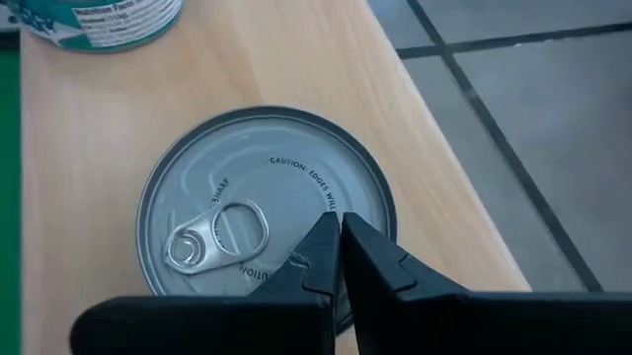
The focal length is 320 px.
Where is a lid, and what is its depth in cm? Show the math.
Location: (267, 168)
Edges: (137, 240), (369, 155)
Span in pixels = √((369 − 137)² + (240 − 155)²) = 247 px
True span ≈ 9.8 cm
Distance from the camera = focal length × true span / span in pixels = 320 × 9.8 / 247 = 12.7 cm
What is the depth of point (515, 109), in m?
1.560
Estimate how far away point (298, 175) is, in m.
0.134
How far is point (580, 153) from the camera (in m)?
1.501
